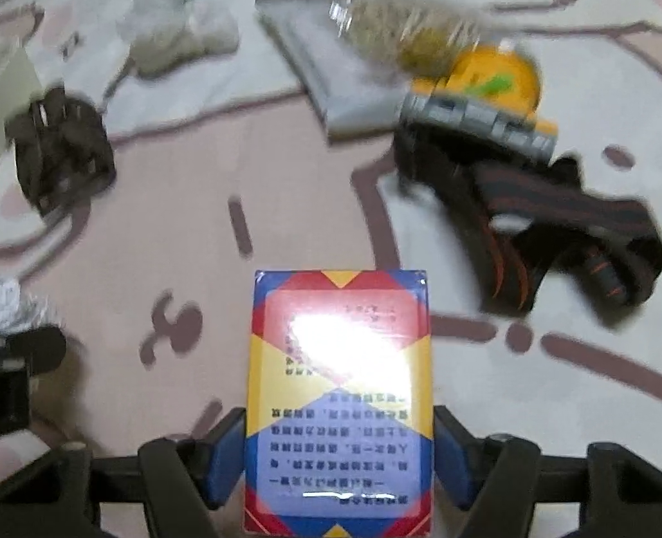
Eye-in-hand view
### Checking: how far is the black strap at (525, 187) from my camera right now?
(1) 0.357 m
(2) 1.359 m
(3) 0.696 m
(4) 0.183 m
4

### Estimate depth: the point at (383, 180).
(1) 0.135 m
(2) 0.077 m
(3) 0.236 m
3

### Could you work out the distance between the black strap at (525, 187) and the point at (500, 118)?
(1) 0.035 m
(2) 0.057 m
1

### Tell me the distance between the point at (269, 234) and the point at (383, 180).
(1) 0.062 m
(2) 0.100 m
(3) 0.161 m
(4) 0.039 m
1

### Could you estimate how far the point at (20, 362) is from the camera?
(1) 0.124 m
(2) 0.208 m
1

